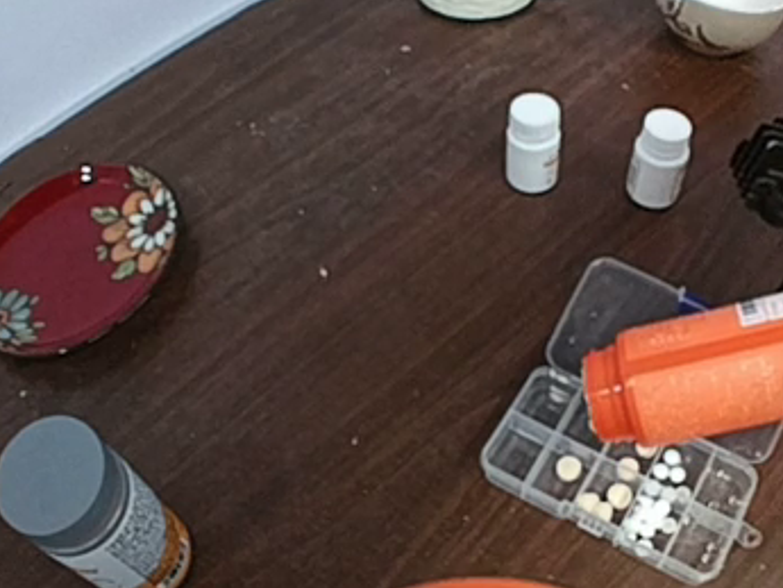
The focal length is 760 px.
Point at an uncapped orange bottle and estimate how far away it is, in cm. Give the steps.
Position in the image: (709, 366)
Endpoints: (694, 317), (722, 434)
Apparent span = sqrt((722 - 694)**2 + (434 - 317)**2) = 120 px
Physical span ~ 5.0 cm
Depth = focal length * physical span / apparent span = 760 * 5.0 / 120 = 31.7 cm
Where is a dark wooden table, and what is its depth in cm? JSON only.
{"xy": [339, 348], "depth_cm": 42.0}
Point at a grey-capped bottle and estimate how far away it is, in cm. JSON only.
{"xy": [89, 507], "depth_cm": 25.6}
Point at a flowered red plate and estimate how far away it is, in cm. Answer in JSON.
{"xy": [73, 255], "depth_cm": 45.4}
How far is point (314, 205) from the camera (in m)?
0.481
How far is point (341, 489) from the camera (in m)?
0.374
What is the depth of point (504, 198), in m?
0.481
